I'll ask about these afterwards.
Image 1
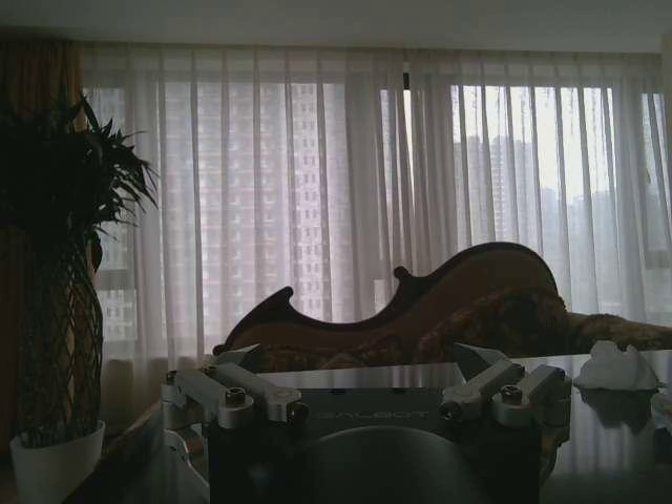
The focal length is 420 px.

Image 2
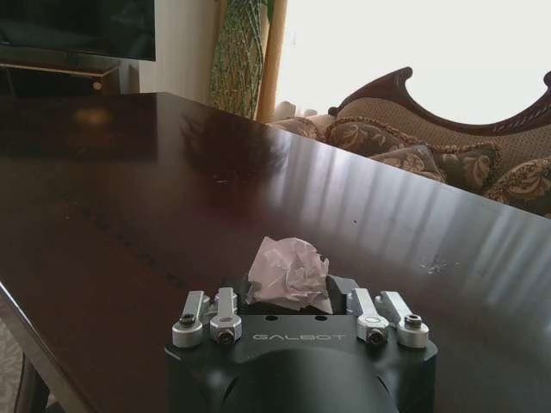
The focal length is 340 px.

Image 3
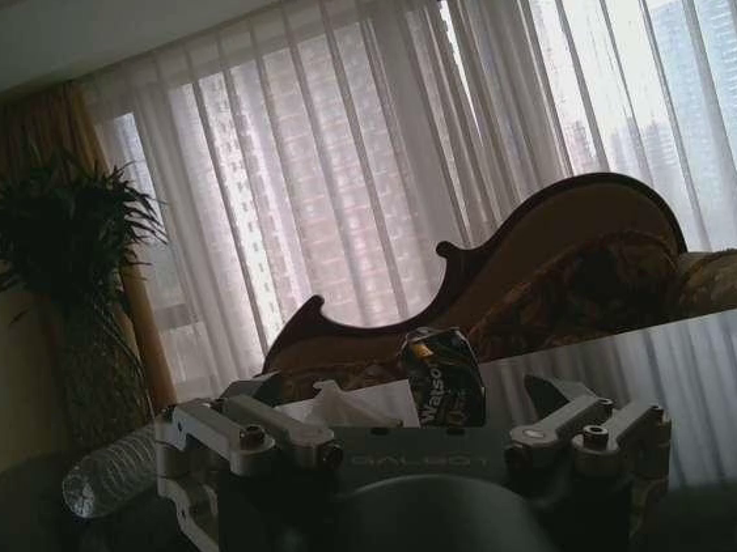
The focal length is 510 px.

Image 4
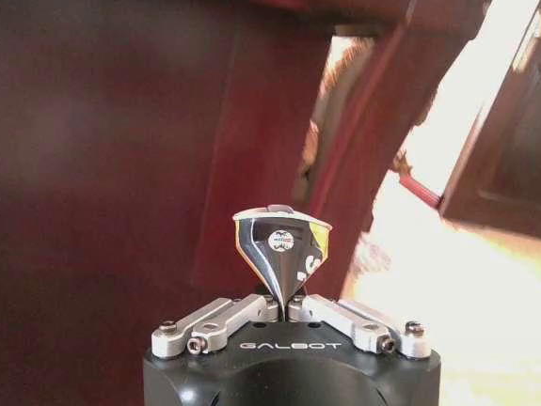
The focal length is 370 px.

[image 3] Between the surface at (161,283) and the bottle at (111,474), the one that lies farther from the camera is the surface at (161,283).
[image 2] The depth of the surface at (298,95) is 2.58 m.
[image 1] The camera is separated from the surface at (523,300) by 1.76 m.
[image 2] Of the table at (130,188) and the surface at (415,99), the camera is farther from the surface at (415,99).
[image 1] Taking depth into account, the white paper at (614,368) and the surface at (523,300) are 1.27 m apart.
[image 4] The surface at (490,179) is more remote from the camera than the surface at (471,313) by 0.69 m.
